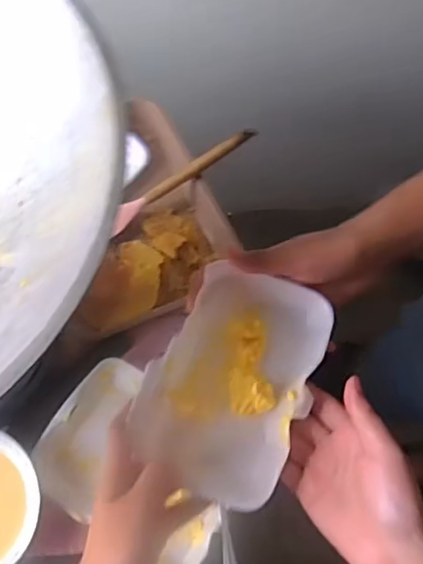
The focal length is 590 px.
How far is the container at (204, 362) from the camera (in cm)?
45.3
